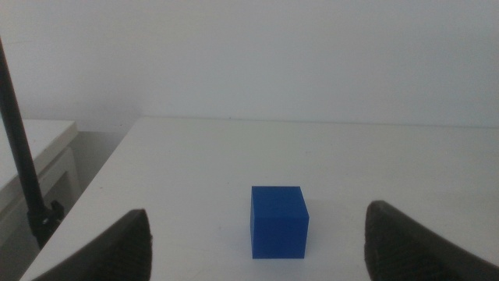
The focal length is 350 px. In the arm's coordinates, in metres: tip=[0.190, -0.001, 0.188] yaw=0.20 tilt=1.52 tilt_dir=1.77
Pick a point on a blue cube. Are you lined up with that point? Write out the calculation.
Blue cube: pixel (278, 221)
Where the gripper would land if lowered straight down: below the picture
Gap right in the picture ~ 0.026 m
Gap up in the picture ~ 0.163 m
Picture right, in the arm's axes = (cos(yaw), sin(yaw)) = (cos(0.20), sin(0.20)) = (0.980, 0.199)
Picture up, in the arm's axes = (-sin(yaw), cos(yaw)) = (-0.199, 0.980)
Move = gap right * picture right + gap up * picture up = 0.026 * (0.980, 0.199) + 0.163 * (-0.199, 0.980) = (-0.007, 0.165) m
Goal = tip + move = (0.190, -0.001) + (-0.007, 0.165) = (0.183, 0.164) m
Distance to move = sqrt((-0.007)**2 + 0.165**2) = 0.165 m
Lined up (within 0.02 m)? 0.165 >= 0.02, so no
